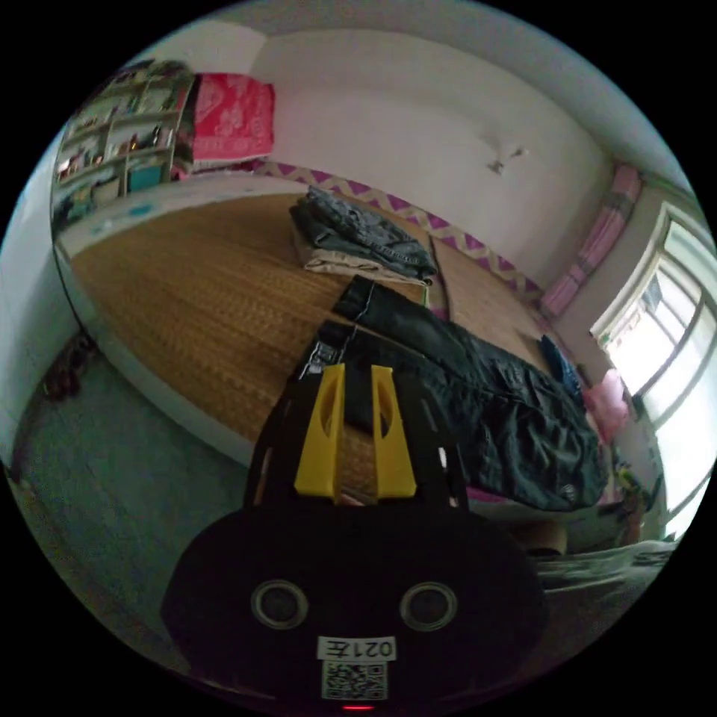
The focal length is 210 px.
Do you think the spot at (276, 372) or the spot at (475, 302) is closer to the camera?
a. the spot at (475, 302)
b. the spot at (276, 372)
b. the spot at (276, 372)
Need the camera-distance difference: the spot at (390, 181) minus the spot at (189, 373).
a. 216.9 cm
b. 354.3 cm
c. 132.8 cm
c. 132.8 cm
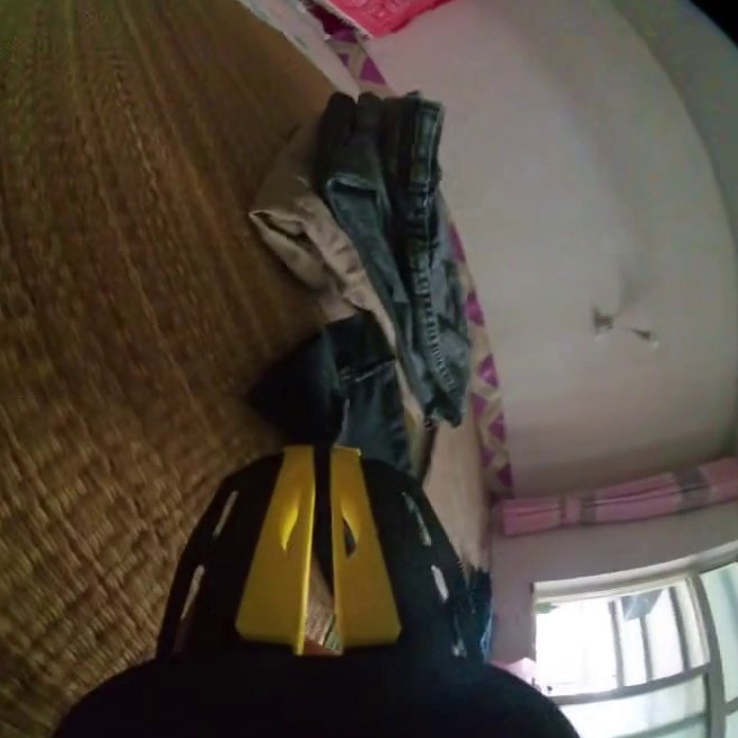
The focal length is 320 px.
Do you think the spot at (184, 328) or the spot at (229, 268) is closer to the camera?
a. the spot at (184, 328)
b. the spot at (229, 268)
a. the spot at (184, 328)
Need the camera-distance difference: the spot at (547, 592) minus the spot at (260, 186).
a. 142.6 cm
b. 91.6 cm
a. 142.6 cm
